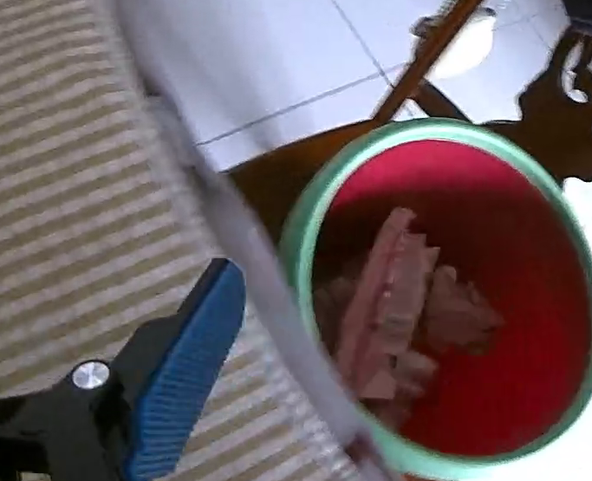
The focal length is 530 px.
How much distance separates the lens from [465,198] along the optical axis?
0.429 metres

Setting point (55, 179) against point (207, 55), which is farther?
point (207, 55)

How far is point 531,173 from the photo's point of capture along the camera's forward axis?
14.89 inches

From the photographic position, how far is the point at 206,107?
108.0 centimetres

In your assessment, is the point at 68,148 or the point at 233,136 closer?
the point at 68,148

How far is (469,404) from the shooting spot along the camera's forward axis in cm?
44.3

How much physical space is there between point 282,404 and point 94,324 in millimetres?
80

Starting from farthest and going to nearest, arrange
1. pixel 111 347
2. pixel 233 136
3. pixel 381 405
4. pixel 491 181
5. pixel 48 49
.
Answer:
pixel 233 136 > pixel 381 405 > pixel 491 181 > pixel 48 49 > pixel 111 347

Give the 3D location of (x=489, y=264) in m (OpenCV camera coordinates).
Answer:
(0.173, 0.026, 0.463)

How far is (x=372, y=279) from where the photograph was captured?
460 millimetres

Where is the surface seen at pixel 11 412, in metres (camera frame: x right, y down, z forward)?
(-0.051, 0.032, 0.081)

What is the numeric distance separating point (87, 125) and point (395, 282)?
0.306 m

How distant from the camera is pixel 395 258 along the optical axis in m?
0.464

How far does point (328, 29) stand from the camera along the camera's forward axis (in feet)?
3.974

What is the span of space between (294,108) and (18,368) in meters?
1.004

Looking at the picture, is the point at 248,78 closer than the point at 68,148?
No

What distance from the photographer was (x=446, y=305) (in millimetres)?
465

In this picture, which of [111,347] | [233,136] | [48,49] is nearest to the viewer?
[111,347]

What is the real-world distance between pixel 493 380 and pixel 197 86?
875 mm

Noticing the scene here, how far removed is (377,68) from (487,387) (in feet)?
3.123

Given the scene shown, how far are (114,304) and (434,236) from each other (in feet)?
1.122

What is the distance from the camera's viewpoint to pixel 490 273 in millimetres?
467

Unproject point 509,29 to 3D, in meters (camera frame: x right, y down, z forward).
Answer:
(0.615, -0.609, 1.376)
